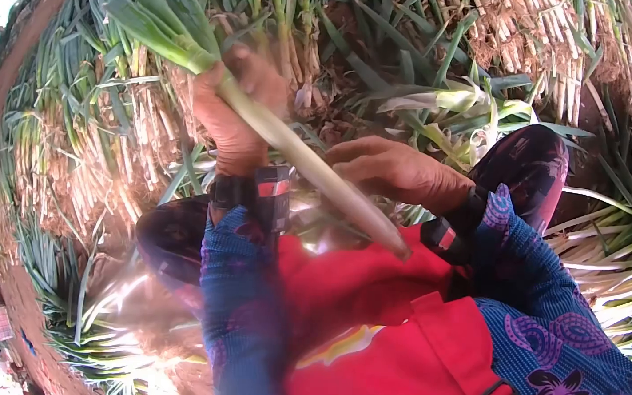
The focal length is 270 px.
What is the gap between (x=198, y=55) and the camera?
0.244m

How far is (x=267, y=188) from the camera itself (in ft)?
0.846

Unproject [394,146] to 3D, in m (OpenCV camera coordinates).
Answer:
(0.084, -0.054, 0.282)

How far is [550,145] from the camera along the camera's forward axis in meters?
0.298

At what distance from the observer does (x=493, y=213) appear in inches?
10.46

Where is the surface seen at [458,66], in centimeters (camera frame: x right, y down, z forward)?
(42.0, -39.3, 67.3)

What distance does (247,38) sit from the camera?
66.7cm

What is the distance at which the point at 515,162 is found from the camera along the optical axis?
0.333 m

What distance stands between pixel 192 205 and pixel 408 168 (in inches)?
13.01

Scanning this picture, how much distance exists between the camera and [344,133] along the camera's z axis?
762 mm

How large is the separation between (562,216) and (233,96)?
3.501ft

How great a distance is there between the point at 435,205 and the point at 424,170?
0.139 ft

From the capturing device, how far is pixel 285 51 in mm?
689

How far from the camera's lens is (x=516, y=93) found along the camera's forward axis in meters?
0.678

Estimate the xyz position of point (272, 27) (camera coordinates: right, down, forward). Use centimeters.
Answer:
(-14.0, -50.0, 69.5)

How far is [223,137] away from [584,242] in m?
1.094

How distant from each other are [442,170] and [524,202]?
0.596ft

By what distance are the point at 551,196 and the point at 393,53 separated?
0.668 m
